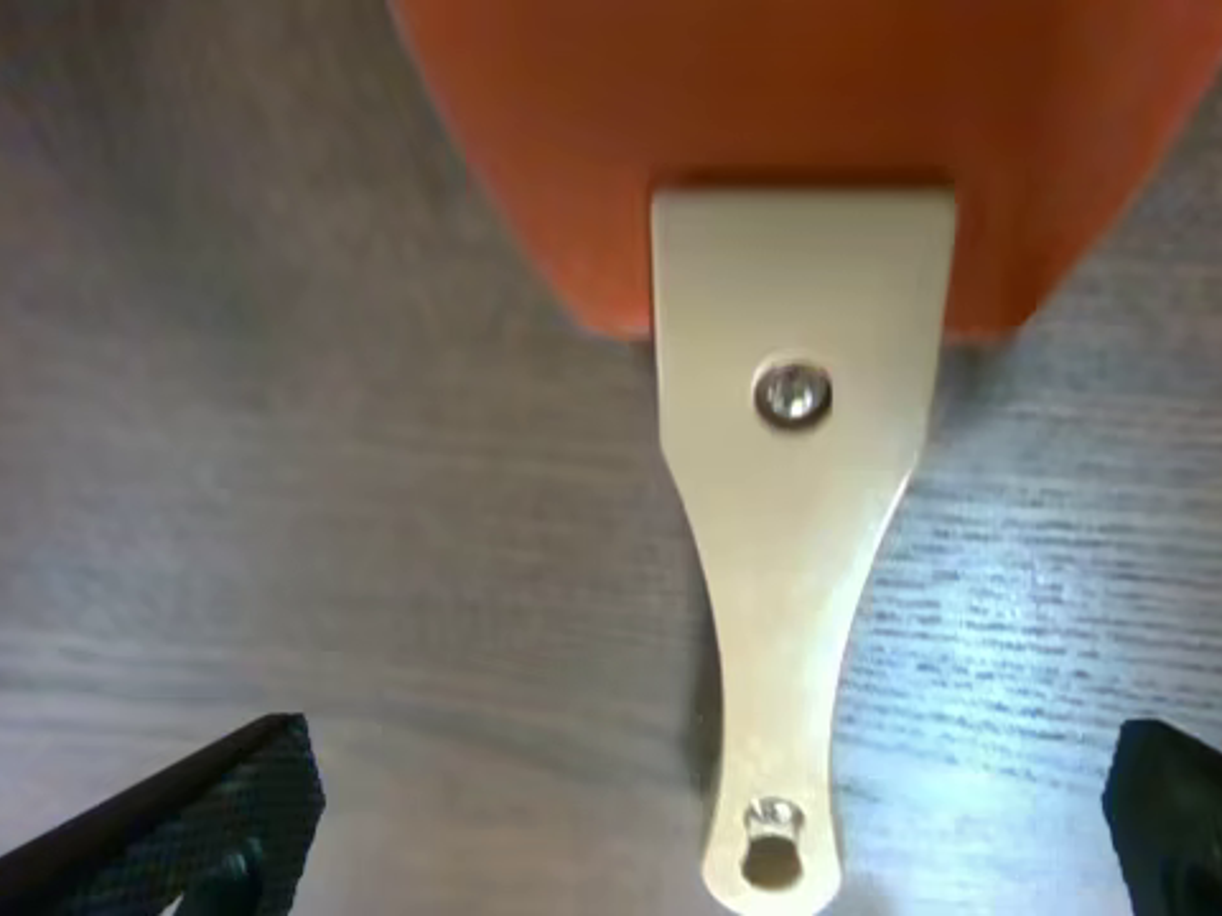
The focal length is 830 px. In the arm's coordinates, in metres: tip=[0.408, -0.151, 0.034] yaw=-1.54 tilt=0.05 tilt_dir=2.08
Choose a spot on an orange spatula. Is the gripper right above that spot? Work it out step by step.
Orange spatula: at (808, 181)
Spot straight below the gripper: (710, 620)
Gap right in the picture ≈ 0.010 m
Gap up in the picture ≈ 0.060 m
Picture right, in the arm's axes = (cos(yaw), sin(yaw)) = (cos(-1.54), sin(-1.54)) = (0.031, -1.000)
Picture up, in the arm's axes = (-sin(yaw), cos(yaw)) = (1.000, 0.031)
Move = gap right * picture right + gap up * picture up = 0.010 * (0.031, -1.000) + 0.060 * (1.000, 0.031) = (0.060, -0.008) m
New position = tip + move = (0.408, -0.151) + (0.060, -0.008) = (0.468, -0.159) m
Length of the move = sqrt(0.060^2 + (-0.008)^2) = 0.061 m
Lined up (within 0.02 m)? 0.061 >= 0.02, so no
